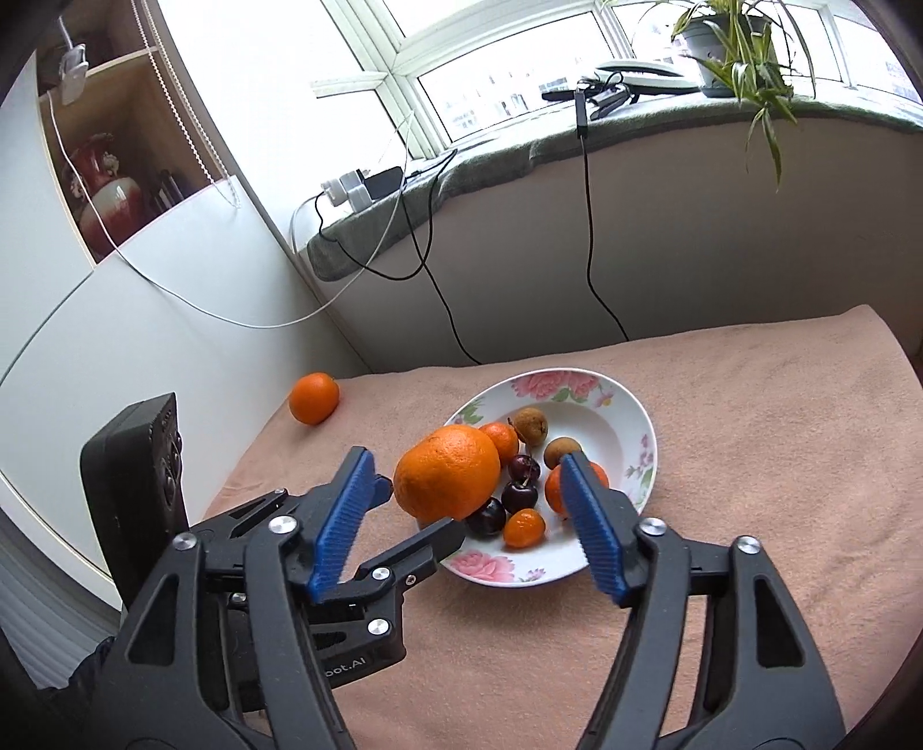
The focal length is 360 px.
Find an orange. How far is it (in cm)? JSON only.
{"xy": [450, 472], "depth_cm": 20.0}
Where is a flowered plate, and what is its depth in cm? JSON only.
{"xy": [588, 407], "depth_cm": 26.0}
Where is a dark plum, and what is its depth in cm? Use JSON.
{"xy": [488, 519], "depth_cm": 22.5}
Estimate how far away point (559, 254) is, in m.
0.415
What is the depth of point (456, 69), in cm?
86.5
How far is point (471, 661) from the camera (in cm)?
16.3
